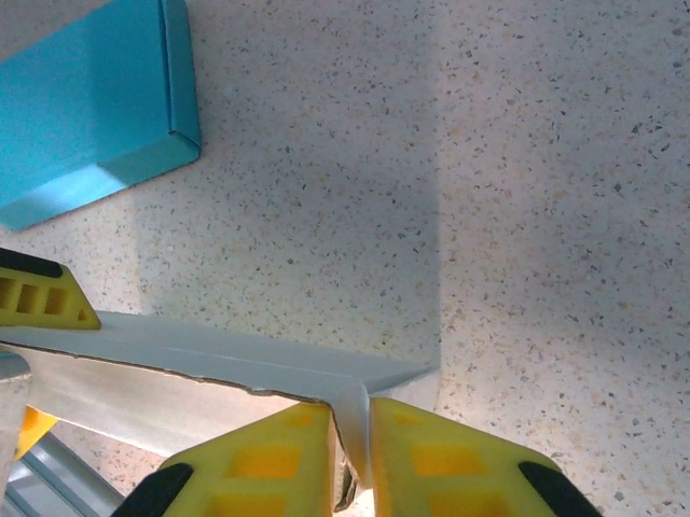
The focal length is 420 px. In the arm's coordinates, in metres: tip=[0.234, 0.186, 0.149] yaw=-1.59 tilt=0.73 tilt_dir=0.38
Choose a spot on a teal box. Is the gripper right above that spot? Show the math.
Teal box: at (99, 115)
Going straight down, the gripper lands at: (352, 419)
Offset right in the picture ≈ -0.224 m
Offset up in the picture ≈ 0.179 m
Picture right, in the arm's axes = (cos(yaw), sin(yaw)) = (cos(-1.59), sin(-1.59)) = (-0.019, -1.000)
Picture up, in the arm's axes = (-sin(yaw), cos(yaw)) = (1.000, -0.019)
Move = offset right × picture right + offset up × picture up = -0.224 × (-0.019, -1.000) + 0.179 × (1.000, -0.019) = (0.183, 0.221) m
Target = tip + move = (0.234, 0.186) + (0.183, 0.221) = (0.417, 0.407) m
Distance to move = √(0.183² + 0.221²) = 0.287 m
Lined up (within 0.02 m)? 0.287 ≥ 0.02, so no
